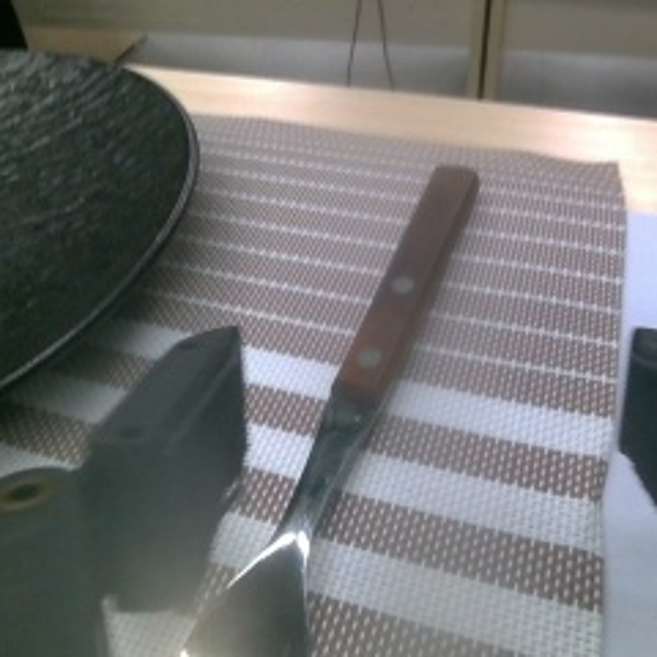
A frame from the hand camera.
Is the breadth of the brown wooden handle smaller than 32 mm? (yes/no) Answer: Yes
